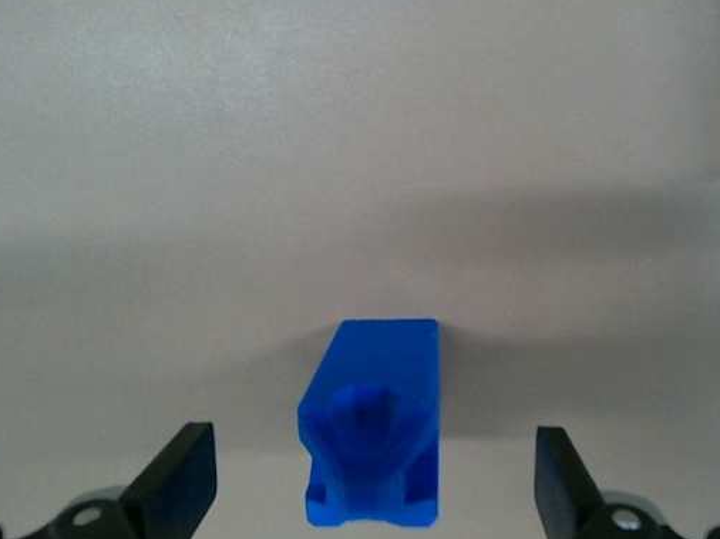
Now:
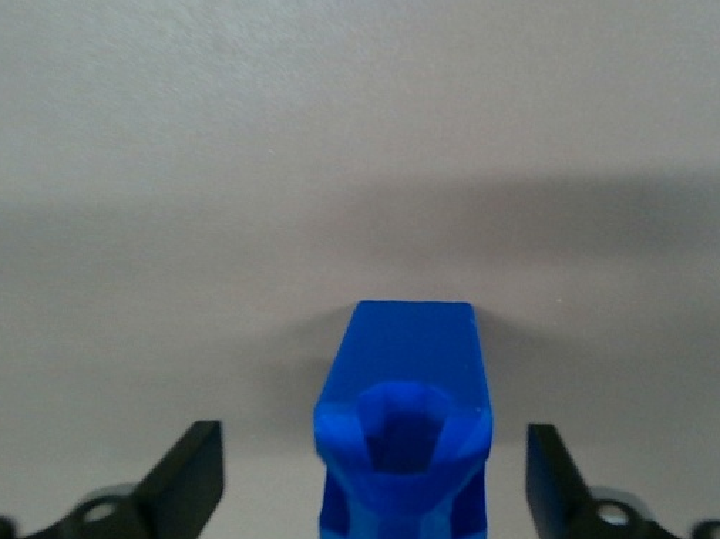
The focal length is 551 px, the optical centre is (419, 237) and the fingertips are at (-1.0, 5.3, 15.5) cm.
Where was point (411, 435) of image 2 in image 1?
[376, 426]
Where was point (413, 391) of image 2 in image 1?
[377, 390]
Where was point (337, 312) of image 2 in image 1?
[325, 329]
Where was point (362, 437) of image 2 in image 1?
[335, 428]
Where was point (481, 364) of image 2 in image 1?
[436, 368]
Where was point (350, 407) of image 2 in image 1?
[326, 405]
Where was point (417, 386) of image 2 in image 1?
[380, 386]
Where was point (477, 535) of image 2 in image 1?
[427, 501]
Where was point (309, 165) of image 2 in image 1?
[297, 203]
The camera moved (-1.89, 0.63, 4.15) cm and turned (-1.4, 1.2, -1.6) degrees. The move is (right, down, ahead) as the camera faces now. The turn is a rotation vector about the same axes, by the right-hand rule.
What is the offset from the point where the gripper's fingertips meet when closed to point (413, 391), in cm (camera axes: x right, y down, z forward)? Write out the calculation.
Match in image 1: (377, 390)
Lens distortion: small
With the camera's turn undone = (377, 390) rotated by (1.4, -1.2, 1.6) degrees = (362, 374)
Parallax in x = 362 − 413 = -51 px
Pixels from centre = 362 − 419 = -57 px
Depth = (focal length × move right − pixels from centre × move ahead) / parallax = (551 × (-1.89) − (-57) × 4.15) / (-51) = (-1041.39 − (-236.55)) / (-51) = -804.84 / (-51) = 15.8 cm
Right of the camera = (x − centre x) × depth / focal length = (413 − 419) × 15.8 / 551 = -0.2 cm
Down from the camera = (y − centre y) × depth / focal length = (391 − 237) × 15.8 / 551 = 4.4 cm
From the fingertips = (right, down, depth) − fingertips = (-0.2, 4.4, 15.8) − (-1.0, 5.3, 15.5) = (0.8, -0.9, 0.3) cm
If I closed now, would that point be between the fingertips? yes
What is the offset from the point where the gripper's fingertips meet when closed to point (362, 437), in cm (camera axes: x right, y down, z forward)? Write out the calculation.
Match in image 1: (335, 428)
Lens distortion: small
With the camera's turn undone = (335, 428) rotated by (1.4, -1.2, 1.6) degrees = (319, 411)
Parallax in x = 319 − 362 = -43 px
Pixels from centre = 319 − 419 = -100 px
Depth = (focal length × move right − pixels from centre × move ahead) / parallax = (551 × (-1.89) − (-100) × 4.15) / (-43) = (-1041.39 − (-415)) / (-43) = -626.39 / (-43) = 14.6 cm
Right of the camera = (x − centre x) × depth / focal length = (362 − 419) × 14.6 / 551 = -1.5 cm
Down from the camera = (y − centre y) × depth / focal length = (437 − 237) × 14.6 / 551 = 5.3 cm
From the fingertips = (right, down, depth) − fingertips = (-1.5, 5.3, 14.6) − (-1.0, 5.3, 15.5) = (-0.5, 0.0, -0.9) cm
If I closed now, would that point be between the fingertips? yes
